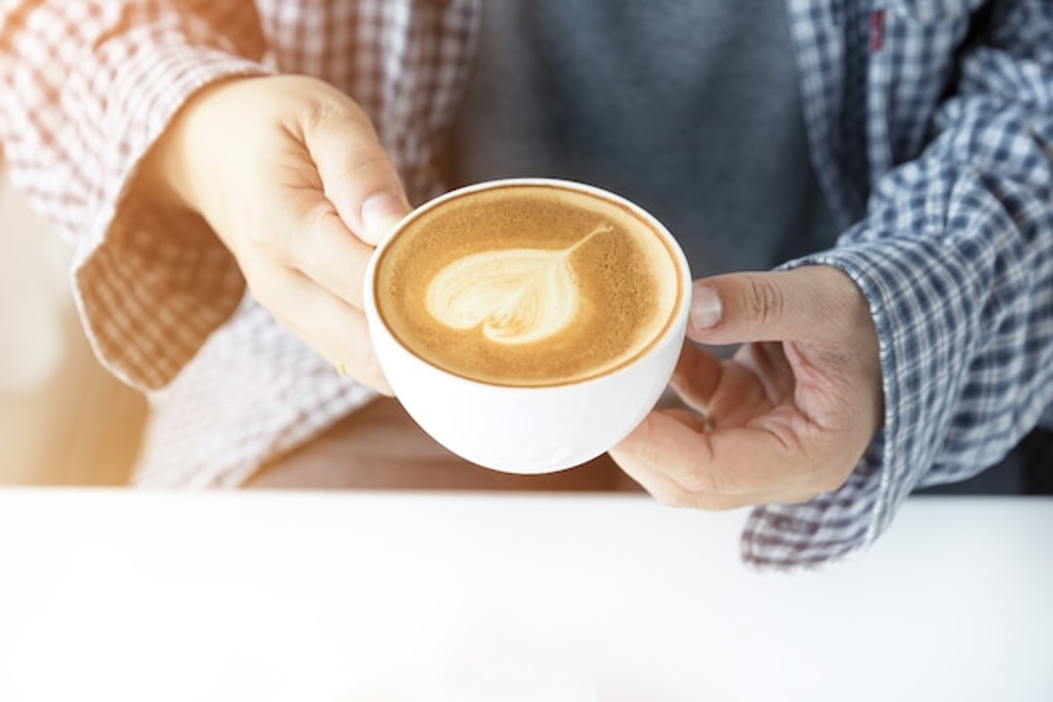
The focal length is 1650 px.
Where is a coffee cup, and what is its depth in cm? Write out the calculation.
Pixel: (527, 320)
Opposite edges: (369, 324), (685, 317)
Apparent size = √((685 − 369)² + (324 − 317)²) = 316 px
Actual size ≈ 10.1 cm
Depth = focal length × actual size / apparent size = 1650 × 10.1 / 316 = 52.7 cm
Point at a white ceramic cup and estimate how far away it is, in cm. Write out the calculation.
Pixel: (530, 408)
Opposite edges: (392, 388), (675, 364)
Apparent size = √((675 − 392)² + (388 − 364)²) = 284 px
Actual size ≈ 8.7 cm
Depth = focal length × actual size / apparent size = 1650 × 8.7 / 284 = 50.5 cm
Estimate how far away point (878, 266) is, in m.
0.622
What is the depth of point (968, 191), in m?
0.679
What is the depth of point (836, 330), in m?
0.603
